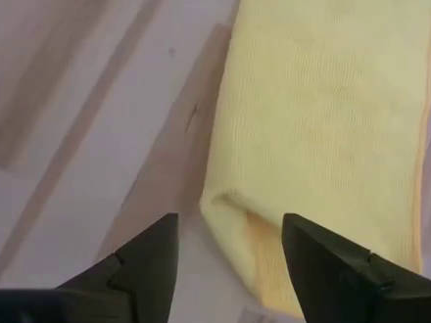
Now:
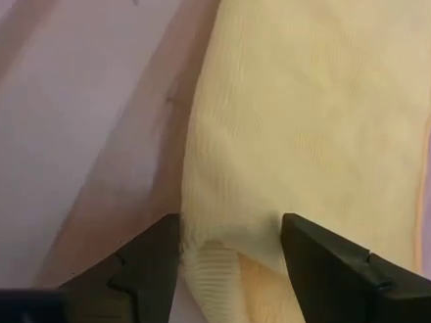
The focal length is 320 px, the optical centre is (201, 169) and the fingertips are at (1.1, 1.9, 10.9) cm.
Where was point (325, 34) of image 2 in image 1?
[312, 57]
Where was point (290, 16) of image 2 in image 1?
[281, 48]
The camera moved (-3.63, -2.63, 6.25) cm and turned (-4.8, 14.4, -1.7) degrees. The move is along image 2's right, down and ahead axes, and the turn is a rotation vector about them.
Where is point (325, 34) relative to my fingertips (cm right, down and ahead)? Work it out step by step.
In image 1: (312, 57)
Lens distortion: small
With the camera's turn undone = (312, 57) rotated by (4.8, -14.4, 1.7) degrees = (233, 35)
Parallax in x = 233 − 325 = -92 px
Pixels from centre = 233 − 201 = 32 px
Depth = (focal length × move right − pixels from centre × move ahead) / parallax = (320 × (-3.63) − 32 × 6.25) / (-92) = (-1161.6 − 200) / (-92) = -1361.6 / (-92) = 14.8 cm
Right of the camera = (x − centre x) × depth / focal length = (325 − 201) × 14.8 / 320 = 5.7 cm
Down from the camera = (y − centre y) × depth / focal length = (34 − 169) × 14.8 / 320 = -6.2 cm
From the fingertips = (right, down, depth) − fingertips = (5.7, -6.2, 14.8) − (1.1, 1.9, 10.9) = (4.6, -8.1, 3.9) cm
Is that point where the fingertips would close? no
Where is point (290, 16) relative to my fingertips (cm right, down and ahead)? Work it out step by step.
In image 1: (281, 48)
Lens distortion: small
With the camera's turn undone = (281, 48) rotated by (4.8, -14.4, 1.7) degrees = (204, 22)
Parallax in x = 204 − 290 = -86 px
Pixels from centre = 204 − 201 = 3 px
Depth = (focal length × move right − pixels from centre × move ahead) / parallax = (320 × (-3.63) − 3 × 6.25) / (-86) = (-1161.6 − 18.75) / (-86) = -1180.35 / (-86) = 13.7 cm
Right of the camera ≈ 3.9 cm
Down from the camera ≈ -6.7 cm
From the fingertips = (right, down, depth) − fingertips = (3.9, -6.7, 13.7) − (1.1, 1.9, 10.9) = (2.8, -8.6, 2.8) cm
Is that point where the fingertips would close? no
